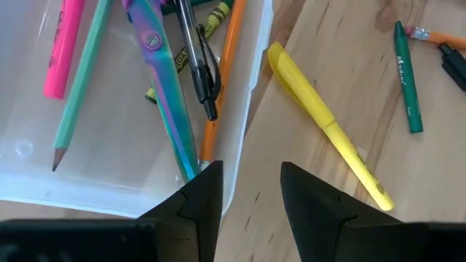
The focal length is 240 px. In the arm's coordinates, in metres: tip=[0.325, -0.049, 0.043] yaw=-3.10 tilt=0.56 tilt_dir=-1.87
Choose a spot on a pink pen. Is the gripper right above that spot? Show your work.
Pink pen: pixel (68, 14)
Where the gripper would land: (237, 174)
Gap right in the image ≈ -0.099 m
Gap up in the image ≈ 0.088 m
Image right, in the arm's axes = (cos(yaw), sin(yaw)) = (cos(-3.10), sin(-3.10)) = (-0.999, -0.042)
Image up, in the arm's axes = (-sin(yaw), cos(yaw)) = (0.042, -0.999)
Move = gap right × image right + gap up × image up = -0.099 × (-0.999, -0.042) + 0.088 × (0.042, -0.999) = (0.103, -0.084) m
New position = tip + move = (0.325, -0.049) + (0.103, -0.084) = (0.428, -0.133) m
Distance to move = √(0.103² + (-0.084)²) = 0.133 m
Lined up (within 0.02 m)? 0.133 ≥ 0.02, so no
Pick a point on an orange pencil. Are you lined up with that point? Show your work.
Orange pencil: pixel (206, 156)
Where the gripper would land: (237, 174)
Gap right in the image ≈ -0.020 m
Gap up in the image ≈ 0.011 m
Image right, in the arm's axes = (cos(yaw), sin(yaw)) = (cos(-3.10), sin(-3.10)) = (-0.999, -0.042)
Image up, in the arm's axes = (-sin(yaw), cos(yaw)) = (0.042, -0.999)
Move = gap right × image right + gap up × image up = -0.020 × (-0.999, -0.042) + 0.011 × (0.042, -0.999) = (0.020, -0.010) m
New position = tip + move = (0.325, -0.049) + (0.020, -0.010) = (0.345, -0.059) m
Distance to move = √(0.020² + (-0.010)²) = 0.022 m
Lined up (within 0.02 m)? 0.022 ≥ 0.02, so no
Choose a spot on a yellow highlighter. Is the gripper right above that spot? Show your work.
Yellow highlighter: pixel (293, 81)
Where the gripper would land: (237, 174)
Gap right in the image ≈ 0.034 m
Gap up in the image ≈ 0.059 m
Image right, in the arm's axes = (cos(yaw), sin(yaw)) = (cos(-3.10), sin(-3.10)) = (-0.999, -0.042)
Image up, in the arm's axes = (-sin(yaw), cos(yaw)) = (0.042, -0.999)
Move = gap right × image right + gap up × image up = 0.034 × (-0.999, -0.042) + 0.059 × (0.042, -0.999) = (-0.031, -0.060) m
New position = tip + move = (0.325, -0.049) + (-0.031, -0.060) = (0.294, -0.109) m
Distance to move = √((-0.031)² + (-0.060)²) = 0.068 m
Lined up (within 0.02 m)? 0.068 ≥ 0.02, so no
